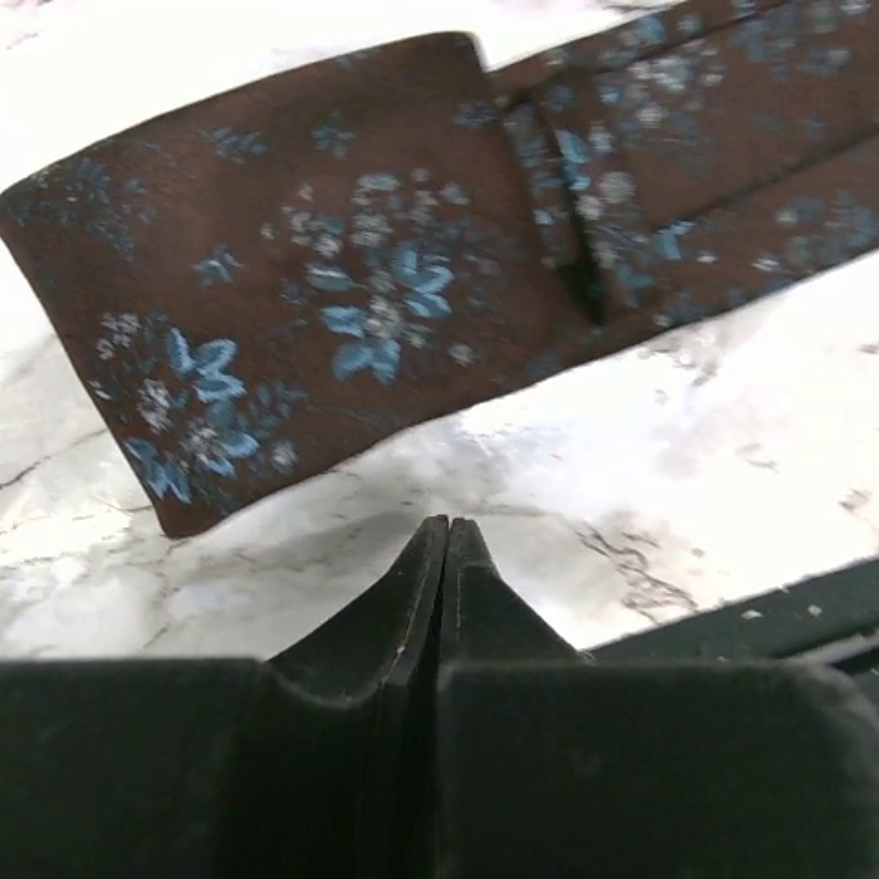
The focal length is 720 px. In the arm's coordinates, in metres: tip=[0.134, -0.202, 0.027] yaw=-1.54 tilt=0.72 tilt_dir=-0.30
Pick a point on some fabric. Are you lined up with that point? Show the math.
Fabric: at (341, 251)
Going straight down, the gripper lands at: (430, 515)
Offset right in the picture ≈ -0.023 m
Offset up in the picture ≈ 0.055 m
Picture right, in the arm's axes = (cos(yaw), sin(yaw)) = (cos(-1.54), sin(-1.54)) = (0.031, -1.000)
Picture up, in the arm's axes = (-sin(yaw), cos(yaw)) = (1.000, 0.031)
Move = offset right · picture right + offset up · picture up = -0.023 · (0.031, -1.000) + 0.055 · (1.000, 0.031) = (0.054, 0.025) m
Goal = tip + move = (0.134, -0.202) + (0.054, 0.025) = (0.188, -0.177) m
Distance to move = √(0.054² + 0.025²) = 0.060 m
Lined up (within 0.02 m)? 0.060 ≥ 0.02, so no
